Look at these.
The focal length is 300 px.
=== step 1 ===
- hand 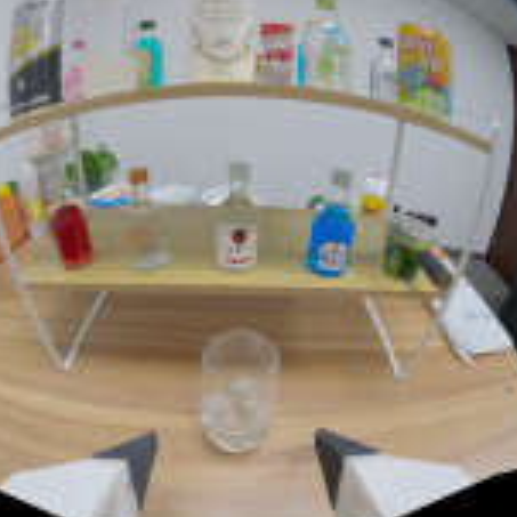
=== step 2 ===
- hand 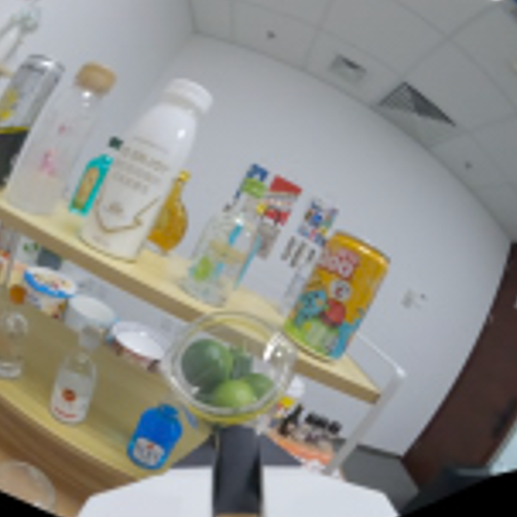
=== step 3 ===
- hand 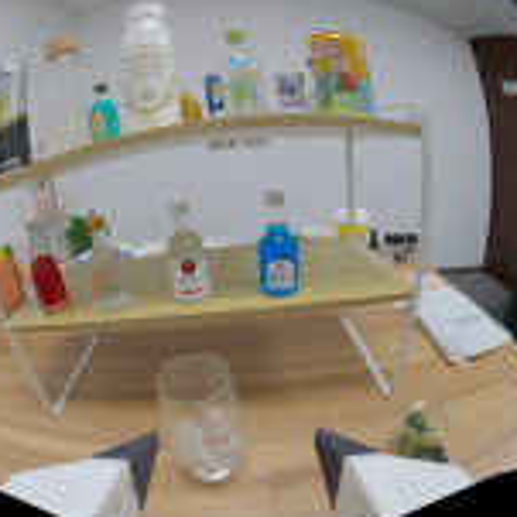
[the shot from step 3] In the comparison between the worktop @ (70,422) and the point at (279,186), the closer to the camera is the worktop @ (70,422).
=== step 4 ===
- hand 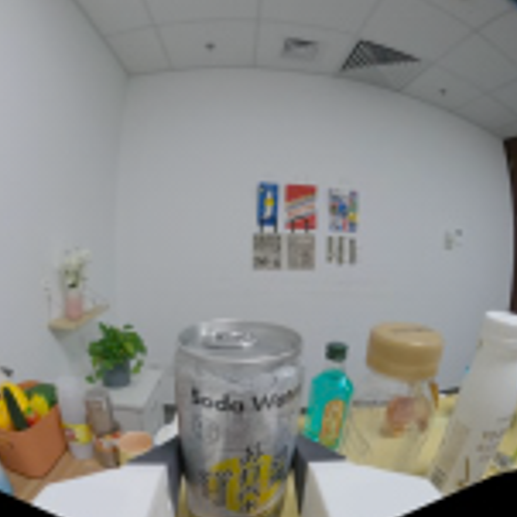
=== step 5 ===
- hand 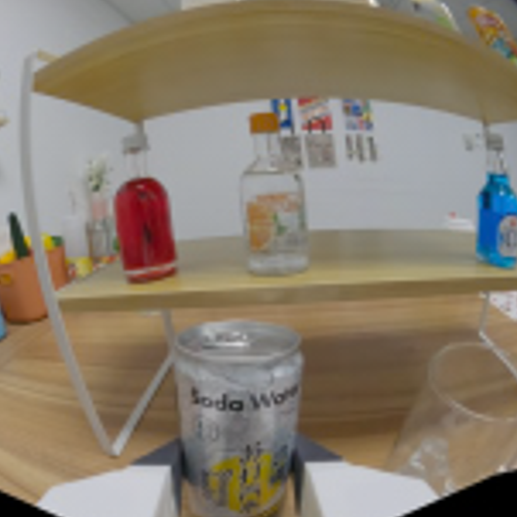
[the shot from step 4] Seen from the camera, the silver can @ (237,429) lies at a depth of 9.4 cm.
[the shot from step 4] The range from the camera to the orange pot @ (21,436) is 36.4 cm.
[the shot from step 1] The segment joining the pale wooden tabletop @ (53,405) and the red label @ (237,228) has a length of 32.3 cm.
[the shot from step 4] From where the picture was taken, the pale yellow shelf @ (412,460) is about 11.8 cm away.
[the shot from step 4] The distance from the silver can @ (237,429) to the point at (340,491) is 4.4 cm.
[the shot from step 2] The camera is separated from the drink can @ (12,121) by 18.2 cm.
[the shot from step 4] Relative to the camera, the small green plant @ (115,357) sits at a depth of 114.5 cm.
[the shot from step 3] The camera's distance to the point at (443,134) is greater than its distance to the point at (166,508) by 180.1 cm.
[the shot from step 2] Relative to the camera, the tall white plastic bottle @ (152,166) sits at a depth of 19.7 cm.
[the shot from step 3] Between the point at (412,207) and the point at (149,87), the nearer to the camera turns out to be the point at (149,87).
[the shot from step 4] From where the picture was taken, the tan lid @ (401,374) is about 11.5 cm away.
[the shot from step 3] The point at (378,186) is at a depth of 212.2 cm.
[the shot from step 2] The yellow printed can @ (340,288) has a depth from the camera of 21.0 cm.
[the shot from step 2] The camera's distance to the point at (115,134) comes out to 179.0 cm.
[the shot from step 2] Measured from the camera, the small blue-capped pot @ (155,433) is 20.8 cm away.
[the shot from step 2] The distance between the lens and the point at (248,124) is 198.5 cm.
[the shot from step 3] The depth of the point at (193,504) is 21.5 cm.
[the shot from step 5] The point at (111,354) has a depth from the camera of 39.5 cm.
